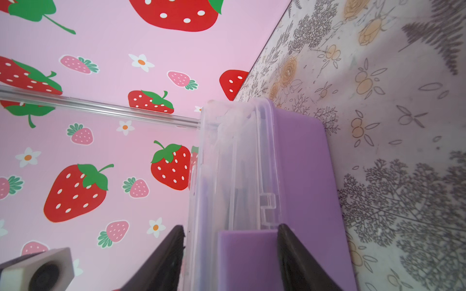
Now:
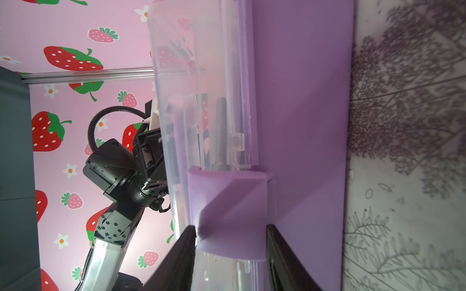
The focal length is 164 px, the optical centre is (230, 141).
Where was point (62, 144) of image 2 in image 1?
out of view
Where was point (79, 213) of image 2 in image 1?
out of view
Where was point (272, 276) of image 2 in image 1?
on the gripper
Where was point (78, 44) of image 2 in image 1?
[42, 64]
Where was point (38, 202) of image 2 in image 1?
out of view
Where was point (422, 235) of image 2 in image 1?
out of view
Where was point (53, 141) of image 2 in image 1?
out of view
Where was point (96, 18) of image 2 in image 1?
[79, 48]
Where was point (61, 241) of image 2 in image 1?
out of view
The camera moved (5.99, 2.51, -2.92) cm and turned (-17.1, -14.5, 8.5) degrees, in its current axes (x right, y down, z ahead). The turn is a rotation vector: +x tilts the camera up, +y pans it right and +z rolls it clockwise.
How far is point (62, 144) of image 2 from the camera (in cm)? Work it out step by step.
In image 1: out of view, so can't triangulate
Depth by eye: about 73.5 cm
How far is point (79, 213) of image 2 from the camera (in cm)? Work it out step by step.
In image 1: out of view, so can't triangulate
Depth by eye: about 72.3 cm
